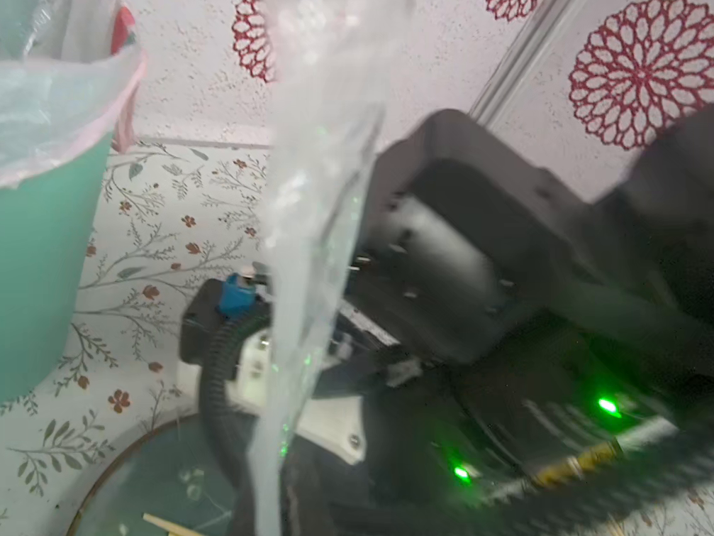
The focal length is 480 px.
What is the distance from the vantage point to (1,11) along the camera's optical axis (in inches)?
10.11

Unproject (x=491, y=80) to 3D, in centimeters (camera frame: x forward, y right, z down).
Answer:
(93.1, 25.5, -34.2)

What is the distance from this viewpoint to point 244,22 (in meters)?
0.572

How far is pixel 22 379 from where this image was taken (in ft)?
1.011

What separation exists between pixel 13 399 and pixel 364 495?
27.1cm

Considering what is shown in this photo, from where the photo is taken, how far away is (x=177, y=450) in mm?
333

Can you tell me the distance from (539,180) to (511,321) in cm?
3.6

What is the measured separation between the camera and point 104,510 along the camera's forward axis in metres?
0.289

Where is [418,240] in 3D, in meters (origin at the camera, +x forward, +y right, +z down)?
(0.130, 0.015, -0.007)

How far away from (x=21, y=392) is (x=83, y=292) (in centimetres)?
9.7

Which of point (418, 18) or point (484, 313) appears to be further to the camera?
point (418, 18)

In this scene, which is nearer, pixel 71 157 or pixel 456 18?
pixel 71 157

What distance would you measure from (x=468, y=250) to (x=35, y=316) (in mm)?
261

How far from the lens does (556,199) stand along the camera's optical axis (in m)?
0.134

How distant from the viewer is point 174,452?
33.2 centimetres

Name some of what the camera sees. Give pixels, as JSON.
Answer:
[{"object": "packaging", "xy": [335, 78]}]

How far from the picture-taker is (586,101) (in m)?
0.845

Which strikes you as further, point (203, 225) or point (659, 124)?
point (659, 124)
